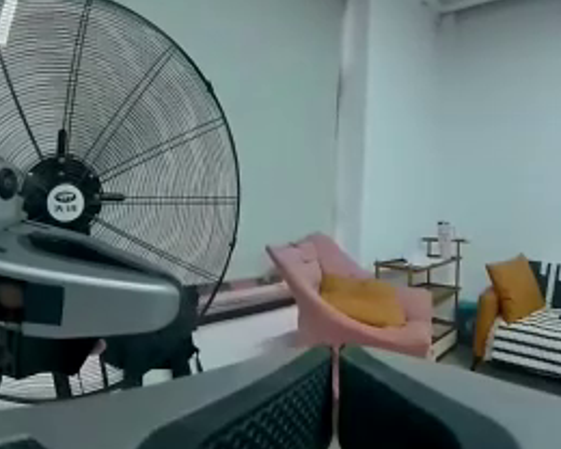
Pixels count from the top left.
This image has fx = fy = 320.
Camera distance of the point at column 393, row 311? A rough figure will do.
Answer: It's about 1.2 m away.
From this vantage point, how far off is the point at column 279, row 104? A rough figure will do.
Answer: Estimated at 1.7 m.
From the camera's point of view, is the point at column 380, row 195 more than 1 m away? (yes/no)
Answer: Yes
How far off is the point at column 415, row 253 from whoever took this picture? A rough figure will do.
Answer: About 2.2 m.
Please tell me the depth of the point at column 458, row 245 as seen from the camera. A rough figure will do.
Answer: Maybe 2.0 m.
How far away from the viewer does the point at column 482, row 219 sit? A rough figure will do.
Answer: About 2.1 m from the camera.
